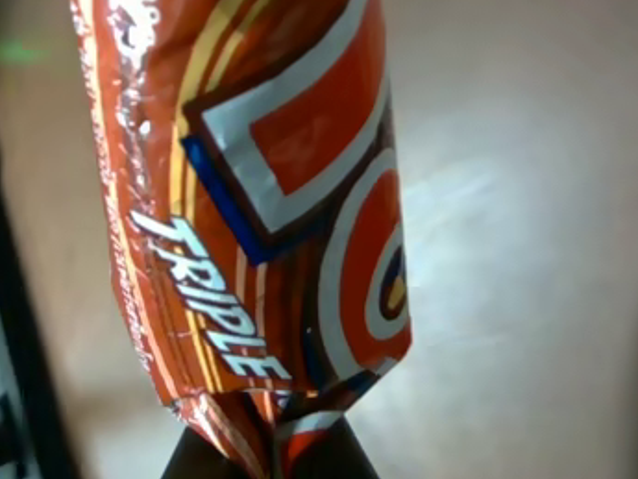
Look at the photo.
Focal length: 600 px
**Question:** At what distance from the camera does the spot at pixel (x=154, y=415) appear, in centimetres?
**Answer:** 25.5

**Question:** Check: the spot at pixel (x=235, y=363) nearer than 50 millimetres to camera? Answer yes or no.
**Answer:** no

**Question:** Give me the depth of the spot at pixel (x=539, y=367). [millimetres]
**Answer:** 151

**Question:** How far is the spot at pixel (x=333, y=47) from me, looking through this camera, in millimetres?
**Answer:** 63

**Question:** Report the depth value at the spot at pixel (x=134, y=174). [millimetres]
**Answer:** 64

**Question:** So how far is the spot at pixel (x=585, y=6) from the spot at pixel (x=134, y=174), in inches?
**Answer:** 4.5

